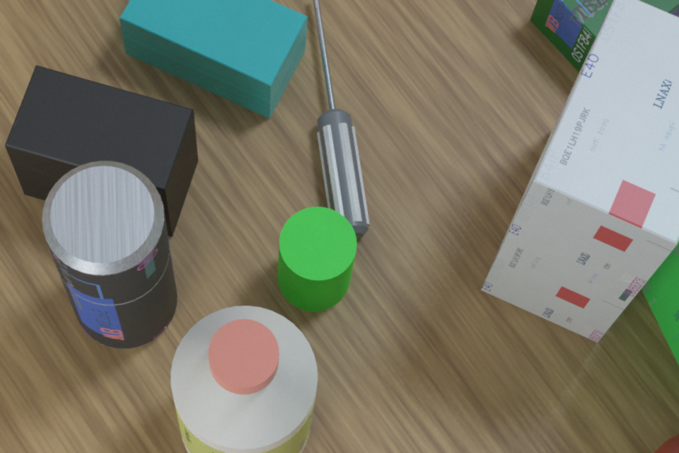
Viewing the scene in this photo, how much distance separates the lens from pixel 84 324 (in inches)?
30.19

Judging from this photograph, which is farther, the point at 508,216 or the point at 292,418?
the point at 508,216

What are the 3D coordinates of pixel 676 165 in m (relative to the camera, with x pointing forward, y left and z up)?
(0.663, -0.145, 0.026)

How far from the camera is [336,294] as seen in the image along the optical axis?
78.3 cm

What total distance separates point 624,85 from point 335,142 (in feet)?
0.619

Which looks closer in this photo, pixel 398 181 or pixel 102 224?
pixel 102 224

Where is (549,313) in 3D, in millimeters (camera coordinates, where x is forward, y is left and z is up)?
(795, -109, -45)

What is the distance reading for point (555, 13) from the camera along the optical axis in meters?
0.832

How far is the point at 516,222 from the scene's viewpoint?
706mm

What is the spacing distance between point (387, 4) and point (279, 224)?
143 millimetres

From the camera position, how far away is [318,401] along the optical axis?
2.577 feet

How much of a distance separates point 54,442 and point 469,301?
225 millimetres

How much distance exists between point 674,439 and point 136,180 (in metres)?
0.289

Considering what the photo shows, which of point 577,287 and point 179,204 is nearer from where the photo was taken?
point 577,287

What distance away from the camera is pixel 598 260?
2.313ft

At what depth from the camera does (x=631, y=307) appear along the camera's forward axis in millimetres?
811

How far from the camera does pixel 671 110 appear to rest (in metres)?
0.671
